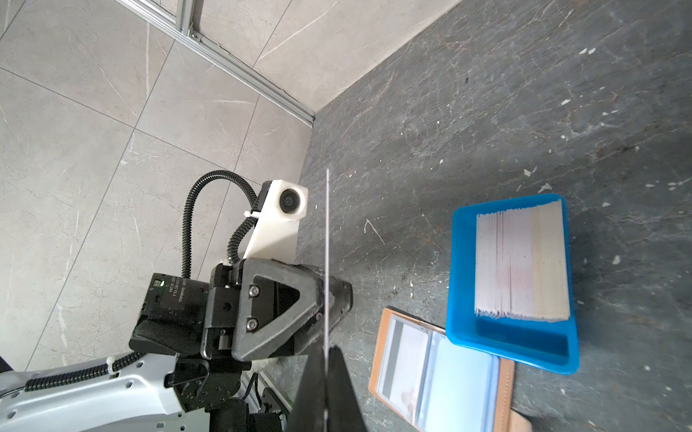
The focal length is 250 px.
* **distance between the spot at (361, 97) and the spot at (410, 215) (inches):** 14.7
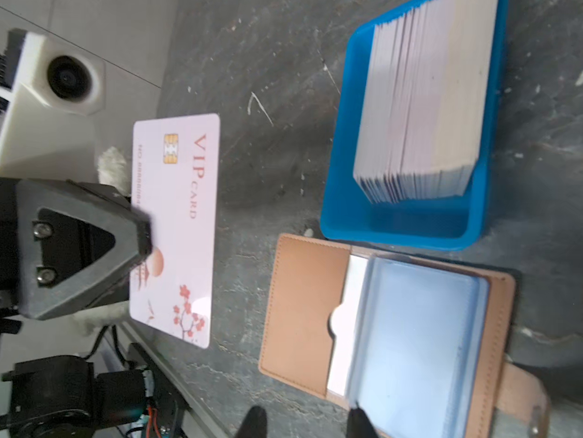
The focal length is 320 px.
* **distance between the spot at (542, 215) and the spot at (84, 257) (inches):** 9.4
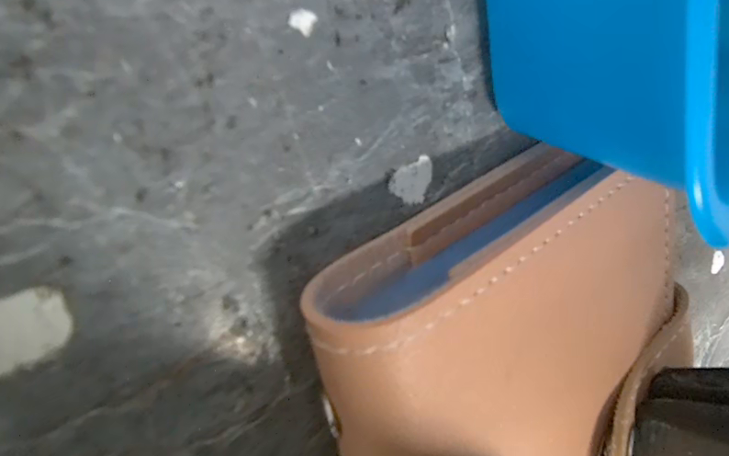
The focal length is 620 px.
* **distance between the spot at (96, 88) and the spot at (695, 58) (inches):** 2.4
